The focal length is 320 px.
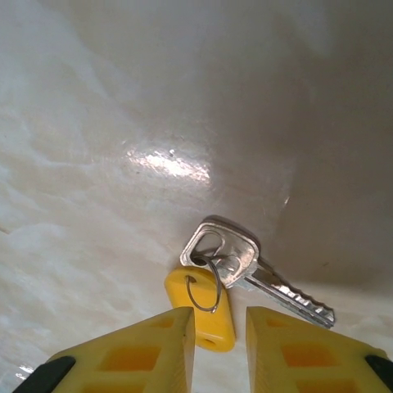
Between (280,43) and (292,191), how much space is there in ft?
0.112

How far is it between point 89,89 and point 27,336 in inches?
6.89

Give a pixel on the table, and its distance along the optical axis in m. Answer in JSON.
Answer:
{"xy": [79, 164], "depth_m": 0.100}

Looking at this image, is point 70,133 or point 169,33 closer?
point 169,33

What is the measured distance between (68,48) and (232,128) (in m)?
0.044

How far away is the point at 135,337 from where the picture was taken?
73 mm

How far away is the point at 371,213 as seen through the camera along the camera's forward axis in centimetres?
7.4

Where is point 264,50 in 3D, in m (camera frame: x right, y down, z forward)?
(0.014, -0.029, 0.064)

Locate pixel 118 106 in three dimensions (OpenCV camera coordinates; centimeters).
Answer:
(-2.0, -2.3, 8.4)

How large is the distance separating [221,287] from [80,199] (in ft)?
0.180

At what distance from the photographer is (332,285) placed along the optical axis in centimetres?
9.1

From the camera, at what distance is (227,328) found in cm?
11.6

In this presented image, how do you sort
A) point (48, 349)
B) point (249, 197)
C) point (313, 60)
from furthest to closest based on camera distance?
point (48, 349) → point (249, 197) → point (313, 60)

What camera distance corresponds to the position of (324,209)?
0.078 meters

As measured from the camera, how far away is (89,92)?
84 mm

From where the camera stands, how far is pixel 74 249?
12.7 cm

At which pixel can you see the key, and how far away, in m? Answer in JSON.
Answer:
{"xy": [234, 256], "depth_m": 0.098}

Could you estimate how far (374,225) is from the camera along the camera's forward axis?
7.6cm

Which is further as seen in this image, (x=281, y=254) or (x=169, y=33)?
(x=281, y=254)
